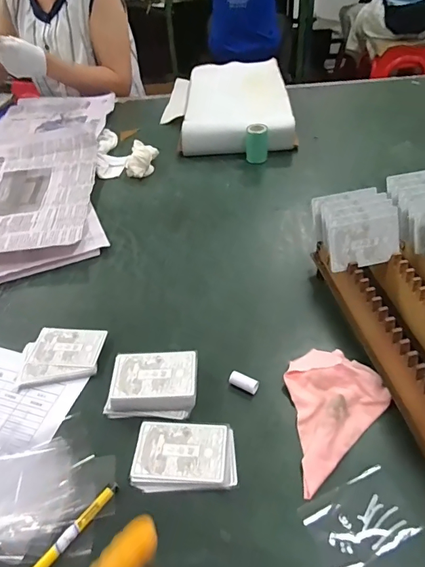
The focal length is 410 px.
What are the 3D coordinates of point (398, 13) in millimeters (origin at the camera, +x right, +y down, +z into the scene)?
(917, -1331, 2018)

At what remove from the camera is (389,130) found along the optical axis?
2.836ft

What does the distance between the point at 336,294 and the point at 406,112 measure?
2.059ft

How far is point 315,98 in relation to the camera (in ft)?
3.406

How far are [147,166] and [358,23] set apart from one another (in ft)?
6.847

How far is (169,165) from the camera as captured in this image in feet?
2.702

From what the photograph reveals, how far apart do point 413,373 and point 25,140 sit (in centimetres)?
83.9

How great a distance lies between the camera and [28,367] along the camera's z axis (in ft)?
1.557

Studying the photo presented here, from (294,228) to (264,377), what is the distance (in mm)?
268

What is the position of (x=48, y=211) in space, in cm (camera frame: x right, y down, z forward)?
(-28.5, -12.5, 70.9)

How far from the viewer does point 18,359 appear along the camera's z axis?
1.600 feet

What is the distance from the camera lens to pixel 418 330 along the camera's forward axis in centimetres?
43.4

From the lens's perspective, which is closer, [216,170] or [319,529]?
[319,529]

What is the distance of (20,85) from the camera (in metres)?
2.274

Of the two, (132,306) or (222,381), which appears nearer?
(222,381)

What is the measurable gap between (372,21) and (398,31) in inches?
6.20

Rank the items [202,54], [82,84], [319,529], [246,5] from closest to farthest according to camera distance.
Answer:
[319,529]
[82,84]
[246,5]
[202,54]

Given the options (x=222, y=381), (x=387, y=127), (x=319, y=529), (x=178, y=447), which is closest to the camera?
(x=319, y=529)

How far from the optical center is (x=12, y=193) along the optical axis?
2.511ft

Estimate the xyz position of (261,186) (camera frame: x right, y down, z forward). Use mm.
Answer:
(89, -177, 742)

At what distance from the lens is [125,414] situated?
42.5 centimetres

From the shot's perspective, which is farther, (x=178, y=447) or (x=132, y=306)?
(x=132, y=306)

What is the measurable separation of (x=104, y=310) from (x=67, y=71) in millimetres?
915
